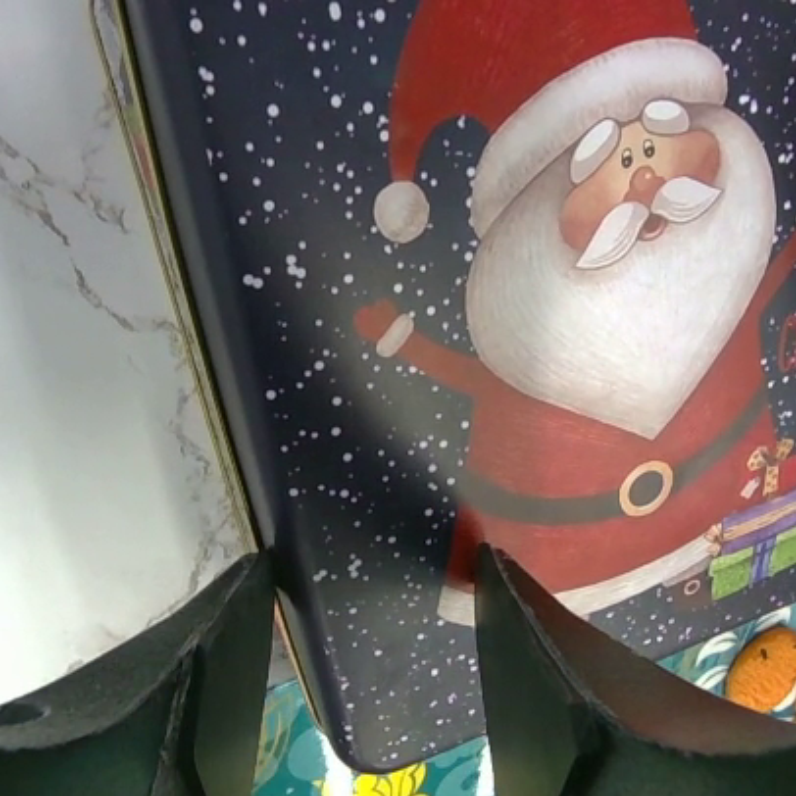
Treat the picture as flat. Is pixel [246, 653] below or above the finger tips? Below.
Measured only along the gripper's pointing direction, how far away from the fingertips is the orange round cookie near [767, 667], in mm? ~57mm.
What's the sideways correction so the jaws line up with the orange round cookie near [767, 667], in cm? 16.0cm to the right.
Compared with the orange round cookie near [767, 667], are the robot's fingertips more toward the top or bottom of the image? Top.
